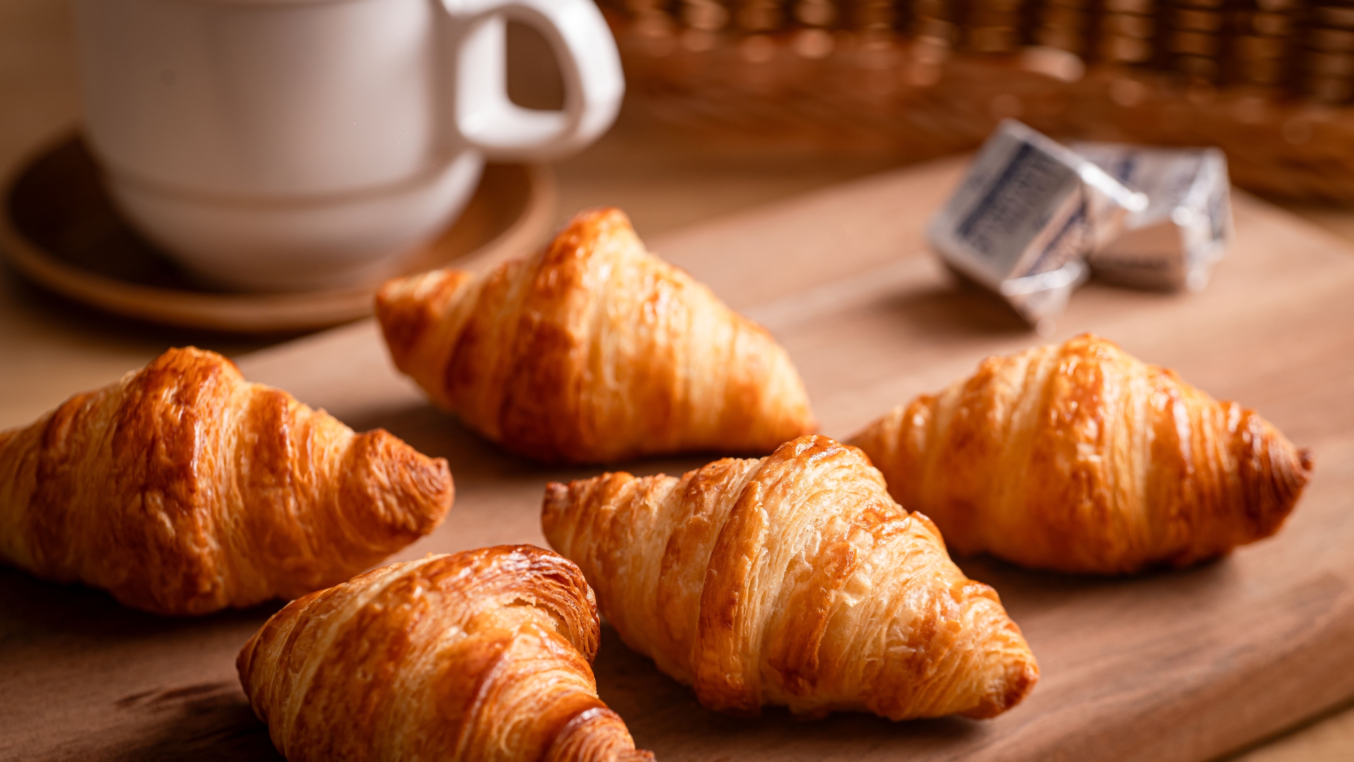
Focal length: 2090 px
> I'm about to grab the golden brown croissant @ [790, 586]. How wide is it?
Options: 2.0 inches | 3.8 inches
2.0 inches
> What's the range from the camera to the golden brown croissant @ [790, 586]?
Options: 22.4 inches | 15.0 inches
15.0 inches
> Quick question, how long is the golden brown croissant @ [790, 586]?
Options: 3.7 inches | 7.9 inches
3.7 inches
